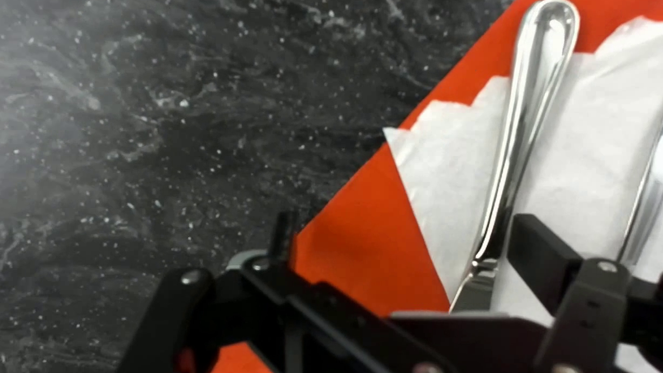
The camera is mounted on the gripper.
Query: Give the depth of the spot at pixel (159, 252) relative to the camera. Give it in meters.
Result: 0.172 m
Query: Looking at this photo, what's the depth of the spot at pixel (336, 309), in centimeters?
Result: 8.9 cm
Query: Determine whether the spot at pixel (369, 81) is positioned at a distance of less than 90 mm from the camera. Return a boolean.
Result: false
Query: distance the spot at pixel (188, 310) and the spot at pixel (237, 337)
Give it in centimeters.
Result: 2.7 cm
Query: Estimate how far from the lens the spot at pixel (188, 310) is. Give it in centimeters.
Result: 9.4 cm
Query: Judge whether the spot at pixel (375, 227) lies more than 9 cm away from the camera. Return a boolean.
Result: true
